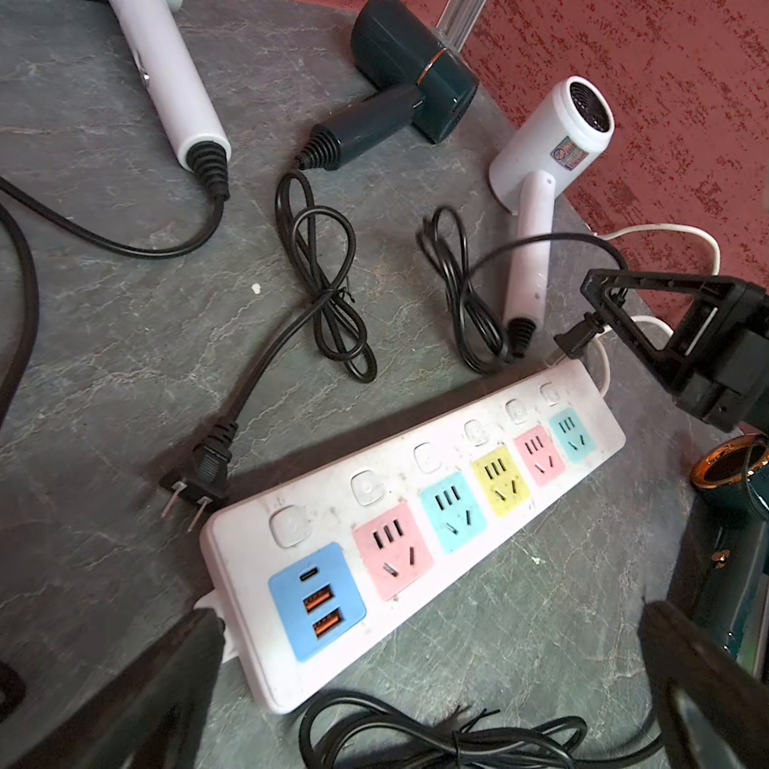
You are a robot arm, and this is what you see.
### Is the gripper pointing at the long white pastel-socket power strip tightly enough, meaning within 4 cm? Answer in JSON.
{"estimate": false}

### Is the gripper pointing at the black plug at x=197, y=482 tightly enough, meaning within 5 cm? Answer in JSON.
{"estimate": false}

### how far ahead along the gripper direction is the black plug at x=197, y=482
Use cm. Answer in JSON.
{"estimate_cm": 8.8}

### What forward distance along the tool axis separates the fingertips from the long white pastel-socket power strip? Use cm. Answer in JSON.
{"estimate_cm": 8.1}

